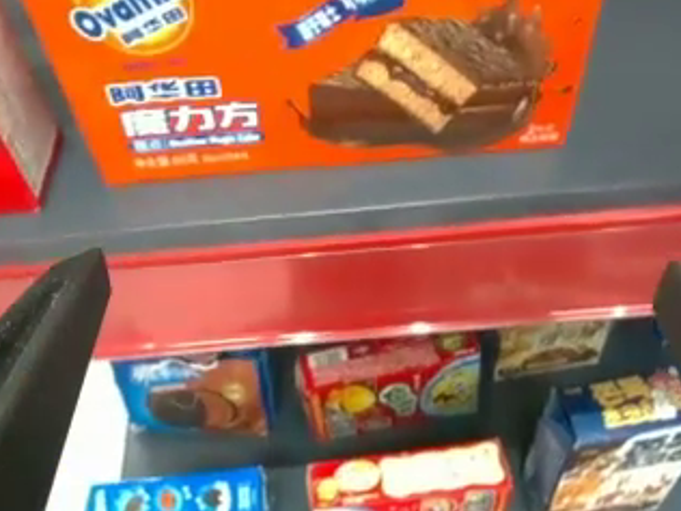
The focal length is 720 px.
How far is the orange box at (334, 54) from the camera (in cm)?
22.9
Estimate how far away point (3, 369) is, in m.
0.096
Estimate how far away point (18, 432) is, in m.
0.091
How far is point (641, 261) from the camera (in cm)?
26.1
